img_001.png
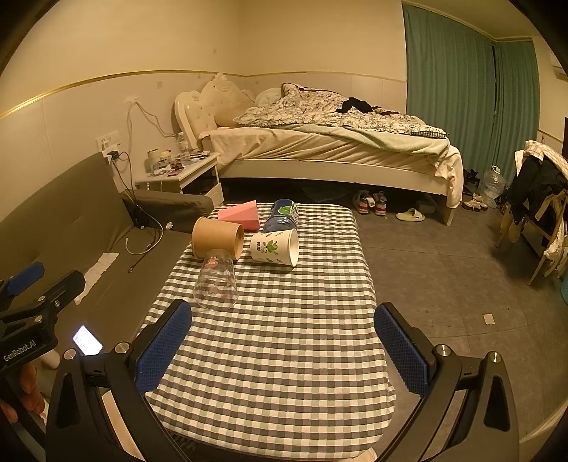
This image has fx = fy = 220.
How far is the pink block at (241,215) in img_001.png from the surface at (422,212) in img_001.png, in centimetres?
158.3 cm.
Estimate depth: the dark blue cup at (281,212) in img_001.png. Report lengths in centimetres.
46.1 cm.
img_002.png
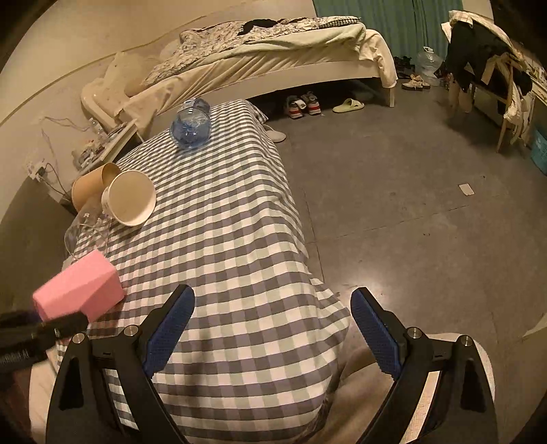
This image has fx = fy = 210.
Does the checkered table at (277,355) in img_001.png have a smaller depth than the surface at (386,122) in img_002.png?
Yes.
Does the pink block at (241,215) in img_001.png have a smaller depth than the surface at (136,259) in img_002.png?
No.
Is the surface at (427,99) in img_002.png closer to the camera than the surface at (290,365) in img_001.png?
No.
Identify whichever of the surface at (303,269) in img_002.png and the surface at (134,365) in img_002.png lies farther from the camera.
The surface at (303,269) in img_002.png.
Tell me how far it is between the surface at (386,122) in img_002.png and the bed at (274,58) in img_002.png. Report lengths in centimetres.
79.9 cm.
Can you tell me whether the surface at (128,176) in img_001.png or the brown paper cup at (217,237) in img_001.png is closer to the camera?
The brown paper cup at (217,237) in img_001.png.
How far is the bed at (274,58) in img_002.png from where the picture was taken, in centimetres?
94.7 cm.
